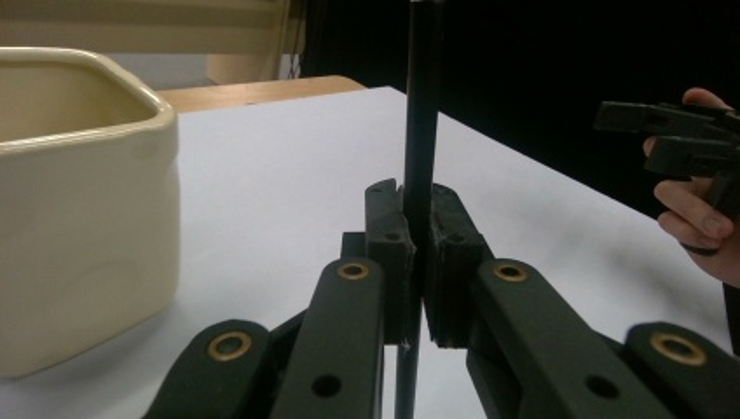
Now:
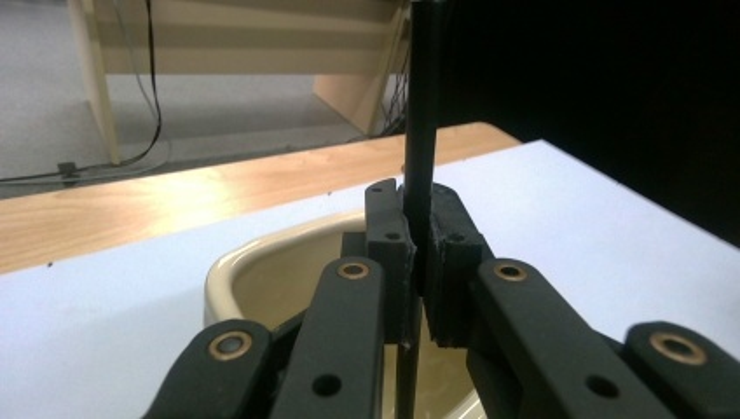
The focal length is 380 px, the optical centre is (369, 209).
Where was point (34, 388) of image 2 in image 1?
out of view
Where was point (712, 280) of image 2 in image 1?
[507, 181]
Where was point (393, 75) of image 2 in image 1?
[286, 56]
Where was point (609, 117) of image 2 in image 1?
[475, 81]
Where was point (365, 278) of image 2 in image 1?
on the gripper
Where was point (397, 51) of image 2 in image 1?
[286, 30]
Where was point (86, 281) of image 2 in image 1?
out of view
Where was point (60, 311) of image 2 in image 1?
out of view
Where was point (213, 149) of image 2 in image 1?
hidden
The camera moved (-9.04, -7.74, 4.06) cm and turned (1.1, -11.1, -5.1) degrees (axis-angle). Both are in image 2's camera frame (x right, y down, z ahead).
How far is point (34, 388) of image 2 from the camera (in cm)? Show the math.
In image 1: out of view, so can't triangulate
Estimated depth ≈ 17.1 cm
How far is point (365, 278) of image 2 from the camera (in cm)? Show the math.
In image 1: it moves with the camera, so can't triangulate
Estimated depth ≈ 7.2 cm
